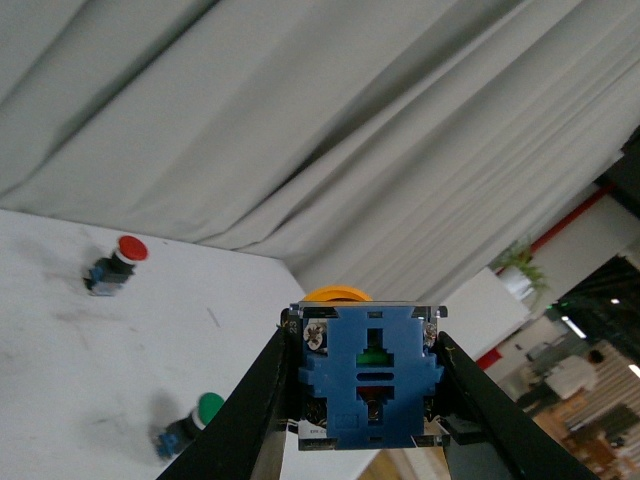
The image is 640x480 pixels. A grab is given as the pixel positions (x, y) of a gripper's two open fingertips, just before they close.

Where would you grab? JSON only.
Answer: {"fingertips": [[98, 246], [139, 277]]}

